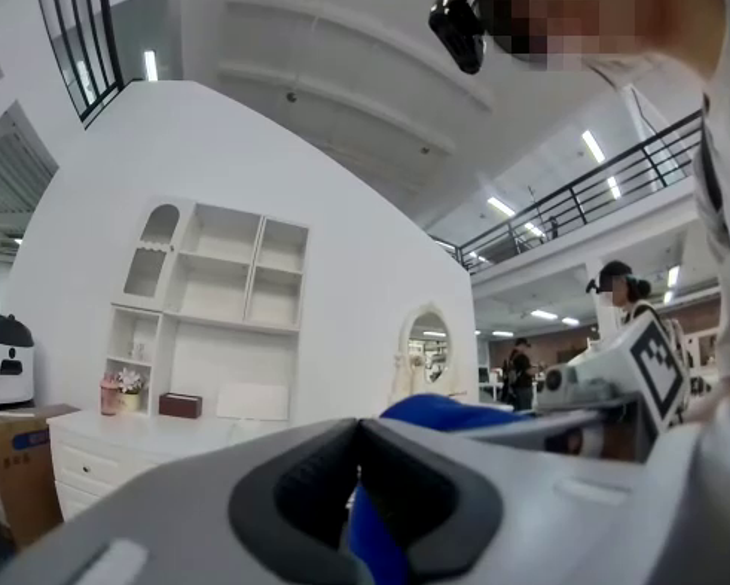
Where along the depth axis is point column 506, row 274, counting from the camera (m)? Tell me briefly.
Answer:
It's roughly 3.94 m from the lens.
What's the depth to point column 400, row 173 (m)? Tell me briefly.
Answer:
Depth: 5.41 m.
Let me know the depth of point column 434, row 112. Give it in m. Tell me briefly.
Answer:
About 3.99 m.
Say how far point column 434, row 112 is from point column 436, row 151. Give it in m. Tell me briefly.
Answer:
~0.99 m
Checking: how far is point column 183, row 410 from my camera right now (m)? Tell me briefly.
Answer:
It's about 0.82 m away.
